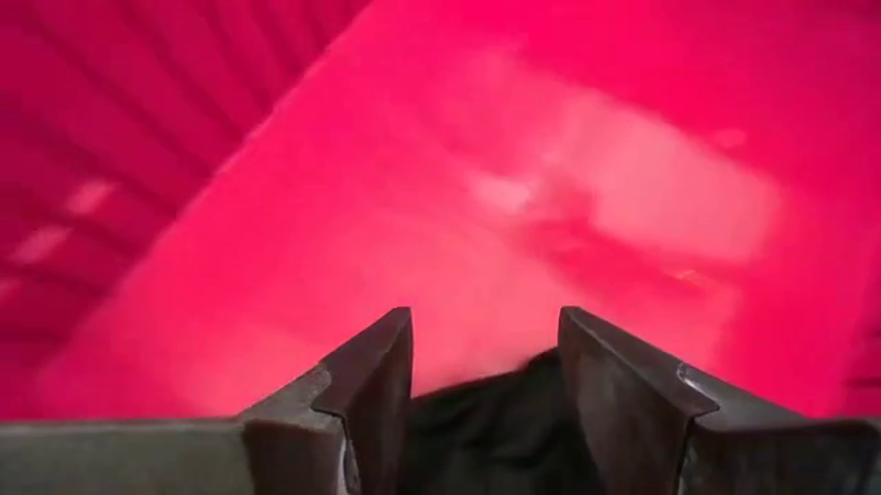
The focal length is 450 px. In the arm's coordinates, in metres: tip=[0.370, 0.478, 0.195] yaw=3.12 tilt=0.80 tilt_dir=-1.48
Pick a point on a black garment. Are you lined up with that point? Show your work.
Black garment: pixel (493, 420)
Where the gripper would land if lowered straight down: (493, 397)
Gap right in the image ~ -0.001 m
Gap up in the image ~ -0.011 m
Image right, in the arm's axes = (cos(yaw), sin(yaw)) = (cos(3.12), sin(3.12)) = (-1.000, 0.022)
Image up, in the arm's axes = (-sin(yaw), cos(yaw)) = (-0.022, -1.000)
Move = gap right * image right + gap up * image up = -0.001 * (-1.000, 0.022) + (-0.011) * (-0.022, -1.000) = (0.001, 0.011) m
New position = tip + move = (0.370, 0.478) + (0.001, 0.011) = (0.371, 0.489) m
Distance to move = sqrt(0.001**2 + 0.011**2) = 0.011 m
Lined up (within 0.02 m)? 0.011 < 0.02, so yes
